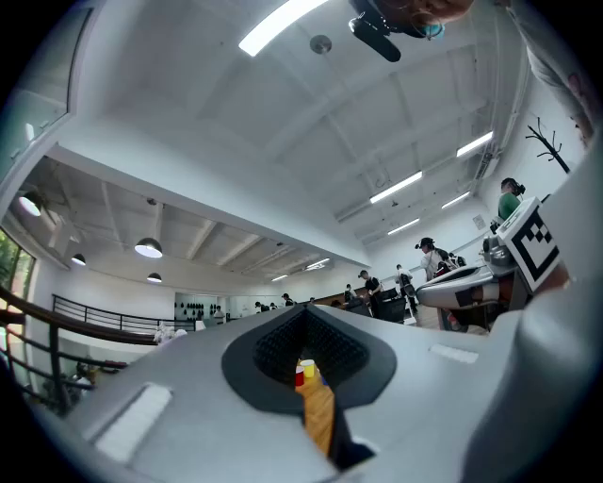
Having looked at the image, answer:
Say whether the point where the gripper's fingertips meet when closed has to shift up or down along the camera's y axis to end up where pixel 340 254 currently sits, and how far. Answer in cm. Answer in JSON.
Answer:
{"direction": "down", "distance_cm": 37.7}

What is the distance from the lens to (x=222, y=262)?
589.6cm

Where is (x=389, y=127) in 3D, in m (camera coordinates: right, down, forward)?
(1.684, -2.156, 2.146)

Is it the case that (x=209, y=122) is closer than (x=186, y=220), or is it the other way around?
(x=209, y=122)

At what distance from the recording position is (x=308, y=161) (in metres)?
2.74

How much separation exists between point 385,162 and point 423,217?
3767 millimetres

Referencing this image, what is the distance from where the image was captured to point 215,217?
55.56 inches

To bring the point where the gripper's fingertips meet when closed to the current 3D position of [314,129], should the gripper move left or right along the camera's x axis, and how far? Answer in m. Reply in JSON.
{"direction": "right", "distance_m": 0.172}

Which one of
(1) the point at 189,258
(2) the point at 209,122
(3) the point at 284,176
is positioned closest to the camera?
(2) the point at 209,122

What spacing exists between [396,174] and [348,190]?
4.558 feet

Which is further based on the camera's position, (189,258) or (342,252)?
(189,258)

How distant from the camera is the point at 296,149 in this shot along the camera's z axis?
97.20 inches

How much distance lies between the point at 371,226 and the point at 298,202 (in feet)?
12.28

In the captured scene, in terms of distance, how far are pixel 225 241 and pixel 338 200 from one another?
4.04 metres

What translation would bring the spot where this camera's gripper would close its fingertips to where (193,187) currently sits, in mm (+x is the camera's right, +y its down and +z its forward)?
(-1116, -554, 1067)

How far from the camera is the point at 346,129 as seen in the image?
7.213 ft

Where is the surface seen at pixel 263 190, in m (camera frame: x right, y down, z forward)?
(-0.628, -0.725, 2.089)

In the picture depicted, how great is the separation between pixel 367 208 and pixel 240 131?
3.74 m

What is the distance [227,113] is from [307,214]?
7.596 feet

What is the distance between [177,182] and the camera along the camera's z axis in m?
1.05

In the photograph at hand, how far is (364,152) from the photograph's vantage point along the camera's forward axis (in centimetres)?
263.2

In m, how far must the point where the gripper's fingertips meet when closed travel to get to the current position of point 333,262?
6.67

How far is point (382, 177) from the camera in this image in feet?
10.79

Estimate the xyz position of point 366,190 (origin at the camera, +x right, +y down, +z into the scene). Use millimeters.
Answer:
(1741, -1304, 3660)

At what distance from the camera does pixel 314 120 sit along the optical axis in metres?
1.93

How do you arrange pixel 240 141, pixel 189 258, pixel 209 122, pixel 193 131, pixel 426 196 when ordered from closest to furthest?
pixel 193 131
pixel 209 122
pixel 240 141
pixel 426 196
pixel 189 258
